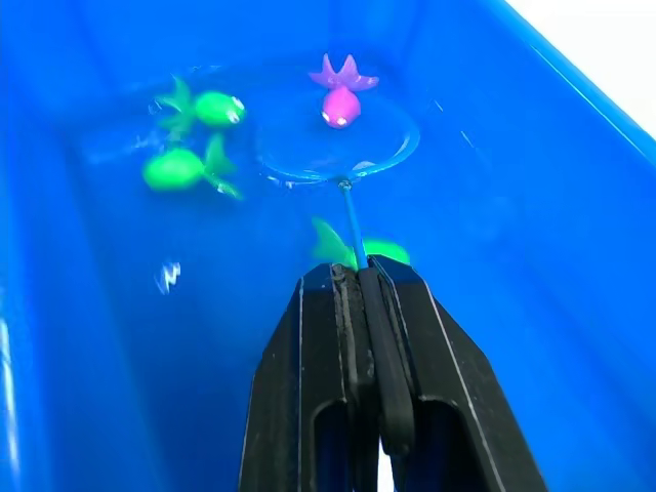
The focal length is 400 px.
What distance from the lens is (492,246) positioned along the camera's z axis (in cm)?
16.5

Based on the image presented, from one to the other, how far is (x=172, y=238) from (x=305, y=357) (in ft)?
0.373

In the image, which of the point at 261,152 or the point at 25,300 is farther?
the point at 261,152

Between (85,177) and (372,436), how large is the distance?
6.35 inches

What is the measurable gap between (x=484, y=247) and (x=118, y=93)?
177 mm

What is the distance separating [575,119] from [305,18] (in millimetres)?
123

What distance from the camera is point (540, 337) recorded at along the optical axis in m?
0.150

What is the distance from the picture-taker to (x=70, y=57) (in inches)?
6.68

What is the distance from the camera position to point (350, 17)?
0.192 meters

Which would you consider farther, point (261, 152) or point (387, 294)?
point (261, 152)

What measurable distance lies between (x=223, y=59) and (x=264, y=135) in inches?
1.63

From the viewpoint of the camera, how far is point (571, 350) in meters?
0.148

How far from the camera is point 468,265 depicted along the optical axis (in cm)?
16.1

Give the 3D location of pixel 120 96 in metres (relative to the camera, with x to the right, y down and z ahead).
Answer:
(-0.096, -0.068, 0.185)

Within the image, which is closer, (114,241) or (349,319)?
(349,319)

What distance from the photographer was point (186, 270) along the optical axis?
153 mm

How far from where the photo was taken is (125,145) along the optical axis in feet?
0.577

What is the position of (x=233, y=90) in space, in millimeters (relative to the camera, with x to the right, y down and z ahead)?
(-44, -71, 187)

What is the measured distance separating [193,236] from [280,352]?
107 millimetres

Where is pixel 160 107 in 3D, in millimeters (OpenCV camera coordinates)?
(-77, -62, 184)

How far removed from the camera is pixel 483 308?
154 mm
